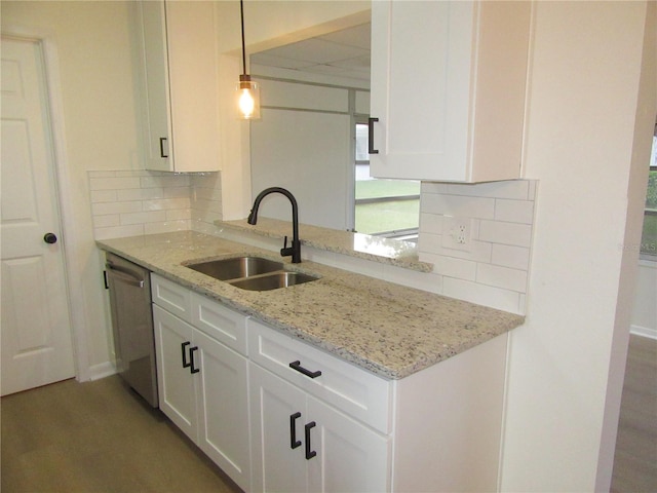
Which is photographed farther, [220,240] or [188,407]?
[220,240]

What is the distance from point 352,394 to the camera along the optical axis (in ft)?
4.56

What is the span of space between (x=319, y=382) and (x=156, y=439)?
1.43m

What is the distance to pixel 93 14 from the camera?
2840 mm

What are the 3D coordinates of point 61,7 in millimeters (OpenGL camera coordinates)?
(-1534, 1369, -2721)

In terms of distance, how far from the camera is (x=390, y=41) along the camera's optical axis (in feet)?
5.05

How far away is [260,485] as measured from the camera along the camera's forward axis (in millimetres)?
1869

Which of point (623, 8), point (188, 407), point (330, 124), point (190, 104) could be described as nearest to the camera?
point (623, 8)

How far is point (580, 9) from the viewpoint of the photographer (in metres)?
1.43

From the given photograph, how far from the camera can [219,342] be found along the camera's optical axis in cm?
199

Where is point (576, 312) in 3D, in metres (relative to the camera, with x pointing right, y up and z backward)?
(0.81, -0.22, -1.54)

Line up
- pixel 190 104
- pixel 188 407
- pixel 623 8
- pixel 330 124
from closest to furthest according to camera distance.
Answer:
pixel 623 8
pixel 188 407
pixel 190 104
pixel 330 124

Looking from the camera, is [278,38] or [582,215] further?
[278,38]

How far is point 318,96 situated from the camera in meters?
4.74

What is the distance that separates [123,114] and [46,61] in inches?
19.4

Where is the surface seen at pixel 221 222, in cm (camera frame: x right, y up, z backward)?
(-69, 16, -306)

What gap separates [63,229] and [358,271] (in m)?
1.93

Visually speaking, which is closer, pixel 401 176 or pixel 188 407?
pixel 401 176

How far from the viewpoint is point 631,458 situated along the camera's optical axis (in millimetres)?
2309

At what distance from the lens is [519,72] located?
1521 millimetres

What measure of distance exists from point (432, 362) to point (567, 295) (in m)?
0.57

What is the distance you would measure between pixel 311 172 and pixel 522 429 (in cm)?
348

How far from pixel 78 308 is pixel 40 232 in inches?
20.8
